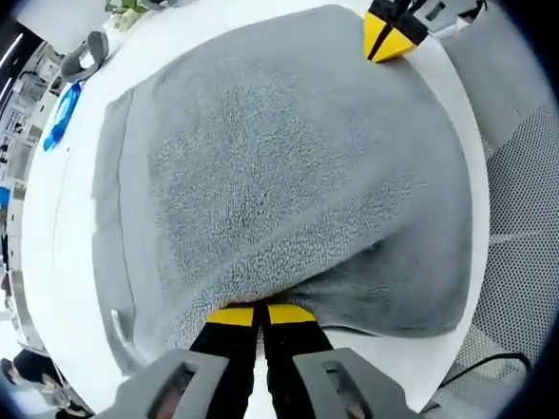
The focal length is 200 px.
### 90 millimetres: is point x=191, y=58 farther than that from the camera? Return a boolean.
True

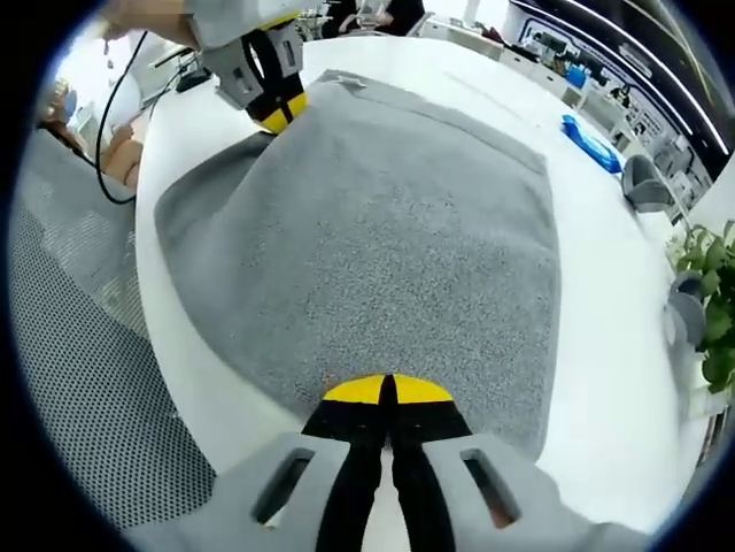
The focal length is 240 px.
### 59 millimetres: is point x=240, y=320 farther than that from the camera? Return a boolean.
True

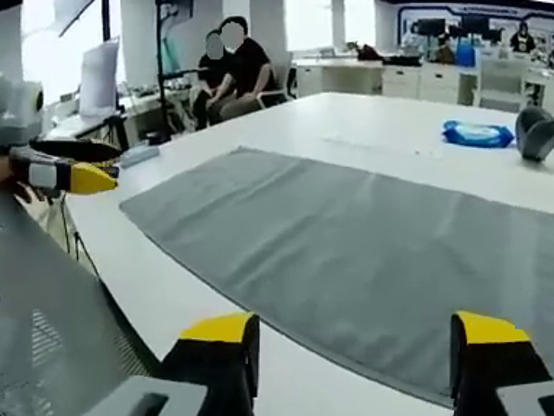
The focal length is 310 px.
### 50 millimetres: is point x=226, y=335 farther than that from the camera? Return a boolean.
True

